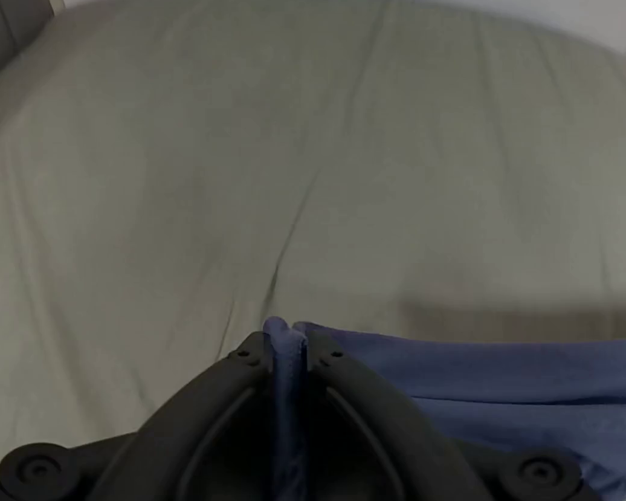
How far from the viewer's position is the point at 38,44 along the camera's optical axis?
0.402 metres

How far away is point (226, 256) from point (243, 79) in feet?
0.695

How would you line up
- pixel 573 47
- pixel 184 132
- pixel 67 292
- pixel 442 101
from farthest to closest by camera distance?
pixel 573 47 > pixel 442 101 > pixel 184 132 > pixel 67 292

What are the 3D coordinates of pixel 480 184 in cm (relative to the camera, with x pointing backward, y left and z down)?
(-27.1, -14.5, -5.2)

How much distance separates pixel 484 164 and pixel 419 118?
7.9 cm

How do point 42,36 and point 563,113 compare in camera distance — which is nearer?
point 563,113

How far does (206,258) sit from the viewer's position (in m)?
0.228

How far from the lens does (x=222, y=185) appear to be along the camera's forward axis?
0.259 m

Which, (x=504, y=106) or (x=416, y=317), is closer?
(x=416, y=317)

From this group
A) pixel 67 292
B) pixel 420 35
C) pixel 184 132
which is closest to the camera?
pixel 67 292

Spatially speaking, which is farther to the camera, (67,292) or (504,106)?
(504,106)

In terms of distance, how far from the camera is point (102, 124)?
0.290 metres

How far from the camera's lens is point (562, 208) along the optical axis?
26.3 centimetres

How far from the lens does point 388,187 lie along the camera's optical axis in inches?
10.45

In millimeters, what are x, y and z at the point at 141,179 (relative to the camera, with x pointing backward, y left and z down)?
(-258, 143, -56)

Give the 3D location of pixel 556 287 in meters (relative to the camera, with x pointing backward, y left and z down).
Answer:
(-0.226, -0.188, 0.037)

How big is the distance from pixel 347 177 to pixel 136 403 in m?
0.220

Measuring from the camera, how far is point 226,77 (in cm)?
33.1

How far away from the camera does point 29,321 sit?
0.629 feet

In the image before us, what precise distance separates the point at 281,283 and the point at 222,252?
4.7 centimetres

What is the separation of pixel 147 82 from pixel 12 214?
0.209 m

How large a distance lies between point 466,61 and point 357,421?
0.453 meters

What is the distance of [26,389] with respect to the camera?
169 millimetres
